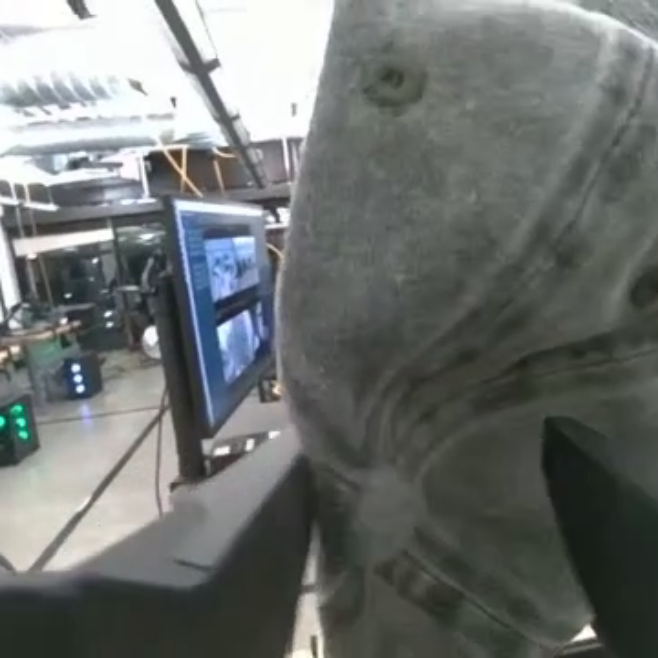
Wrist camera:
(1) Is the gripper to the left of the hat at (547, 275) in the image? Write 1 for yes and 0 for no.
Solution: 1
